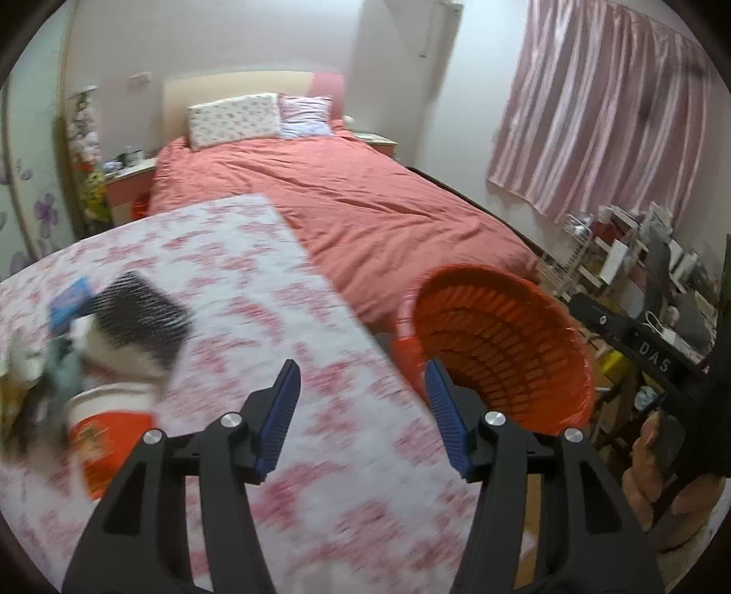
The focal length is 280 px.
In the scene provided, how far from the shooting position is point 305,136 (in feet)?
5.847

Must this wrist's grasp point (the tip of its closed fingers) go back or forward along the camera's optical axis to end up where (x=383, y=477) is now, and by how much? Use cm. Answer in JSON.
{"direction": "forward", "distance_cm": 3.0}

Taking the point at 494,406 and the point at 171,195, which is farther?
the point at 171,195

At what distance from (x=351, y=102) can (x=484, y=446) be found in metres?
2.727

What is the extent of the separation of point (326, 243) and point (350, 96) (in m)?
2.058

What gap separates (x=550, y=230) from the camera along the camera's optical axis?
1.965 metres

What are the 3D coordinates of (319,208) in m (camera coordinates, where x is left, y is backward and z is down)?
(0.165, -0.984, -0.333)

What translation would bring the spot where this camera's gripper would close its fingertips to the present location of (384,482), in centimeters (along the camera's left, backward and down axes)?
(-1.4, -2.7, 8.7)

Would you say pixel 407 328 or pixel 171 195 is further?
pixel 171 195

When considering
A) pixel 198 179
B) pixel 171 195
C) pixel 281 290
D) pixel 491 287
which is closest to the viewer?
pixel 281 290

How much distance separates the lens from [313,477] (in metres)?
0.153

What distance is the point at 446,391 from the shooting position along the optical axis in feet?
0.306

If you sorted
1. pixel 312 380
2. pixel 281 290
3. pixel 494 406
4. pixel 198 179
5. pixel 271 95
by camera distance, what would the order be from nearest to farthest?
pixel 312 380 → pixel 281 290 → pixel 494 406 → pixel 198 179 → pixel 271 95

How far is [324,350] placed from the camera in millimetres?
231

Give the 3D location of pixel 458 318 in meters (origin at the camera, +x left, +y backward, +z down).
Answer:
(-0.150, -0.430, 0.031)

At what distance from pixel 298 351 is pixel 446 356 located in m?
0.335

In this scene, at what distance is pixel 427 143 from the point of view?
8.920 feet

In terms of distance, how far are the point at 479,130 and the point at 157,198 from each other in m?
2.645

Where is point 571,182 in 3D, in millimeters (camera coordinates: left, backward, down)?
(-1631, -1625, -913)

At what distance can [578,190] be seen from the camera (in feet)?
5.199

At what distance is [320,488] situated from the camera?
14.9cm

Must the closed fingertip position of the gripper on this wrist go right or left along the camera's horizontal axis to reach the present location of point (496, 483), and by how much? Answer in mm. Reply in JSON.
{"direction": "right", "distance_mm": 31}

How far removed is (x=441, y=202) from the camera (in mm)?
1230

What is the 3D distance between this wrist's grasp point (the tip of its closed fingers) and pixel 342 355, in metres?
0.103

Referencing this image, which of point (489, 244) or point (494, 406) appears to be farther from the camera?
point (489, 244)

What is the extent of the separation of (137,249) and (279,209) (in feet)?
2.288

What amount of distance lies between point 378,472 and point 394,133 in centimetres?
303.8
